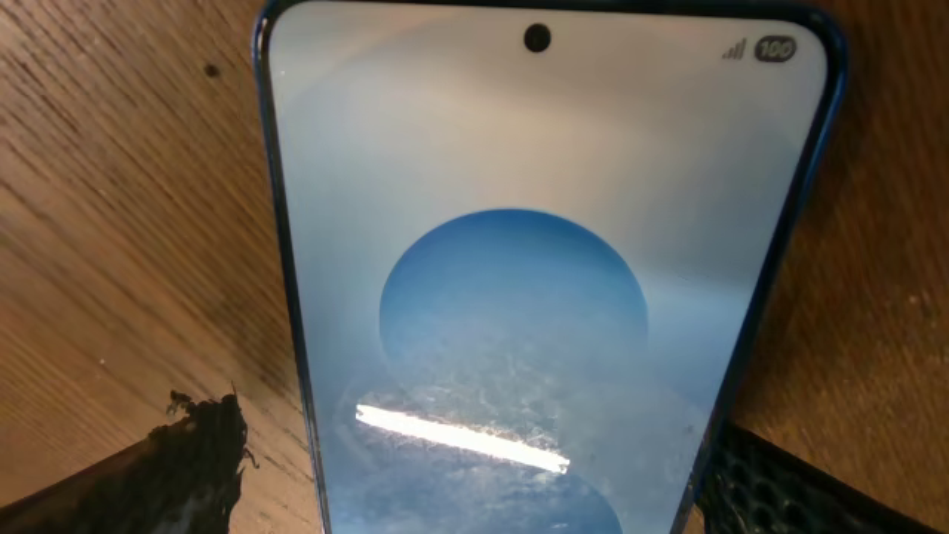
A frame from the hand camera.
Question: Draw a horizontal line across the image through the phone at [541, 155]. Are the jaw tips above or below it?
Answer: The jaw tips appear below the phone at [541, 155] in the image.

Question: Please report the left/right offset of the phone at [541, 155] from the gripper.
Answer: 10 millimeters right to line up with the phone at [541, 155].

